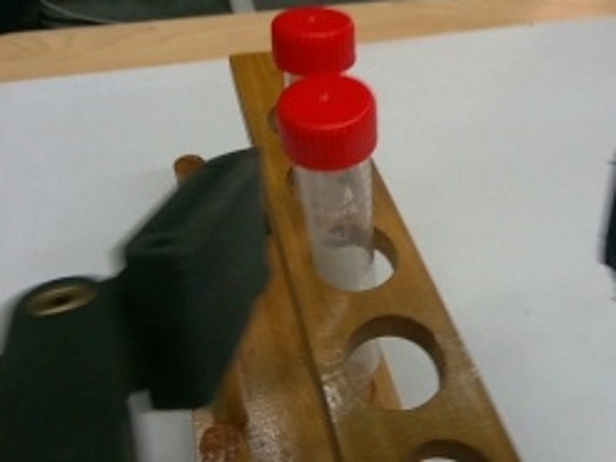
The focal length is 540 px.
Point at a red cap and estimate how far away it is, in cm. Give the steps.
Pixel: (325, 106)
Opposite edges: (280, 122), (375, 122)
Size in pixels = 375 - 280 = 95 px
Real size ≈ 1.9 cm
Distance from the camera = focal length × real size / size in pixels = 540 × 1.9 / 95 = 10.8 cm
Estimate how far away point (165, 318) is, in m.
0.067
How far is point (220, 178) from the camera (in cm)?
8.6
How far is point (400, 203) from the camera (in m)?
0.275
